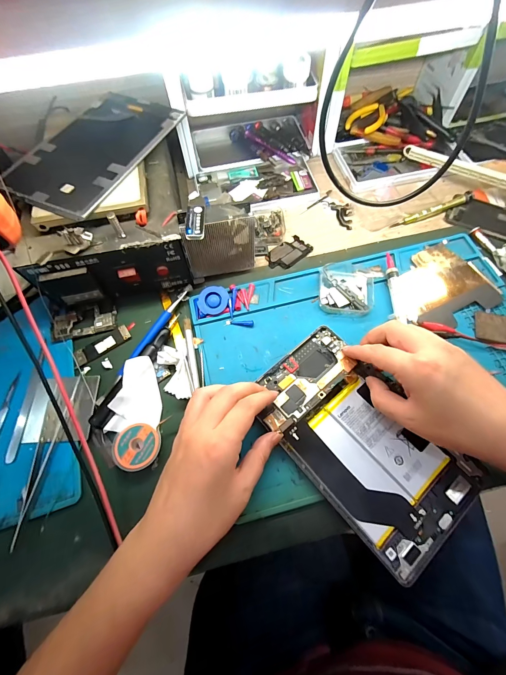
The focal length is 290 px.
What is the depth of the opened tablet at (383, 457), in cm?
28.3
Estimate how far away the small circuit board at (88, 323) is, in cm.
35.0
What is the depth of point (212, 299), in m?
0.346
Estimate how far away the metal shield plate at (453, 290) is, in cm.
35.3
